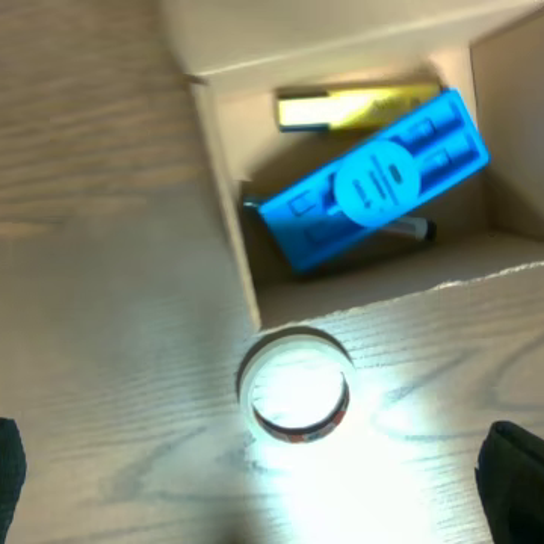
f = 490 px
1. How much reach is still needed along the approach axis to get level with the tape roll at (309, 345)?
~232 mm.
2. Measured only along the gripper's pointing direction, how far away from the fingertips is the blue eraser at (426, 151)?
~237 mm.
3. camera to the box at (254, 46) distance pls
~235 mm.
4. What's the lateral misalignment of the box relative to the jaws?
4 mm right.
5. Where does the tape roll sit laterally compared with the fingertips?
46 mm right.
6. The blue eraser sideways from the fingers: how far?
113 mm right.
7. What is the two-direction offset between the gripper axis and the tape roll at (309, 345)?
46 mm right, then 135 mm down.
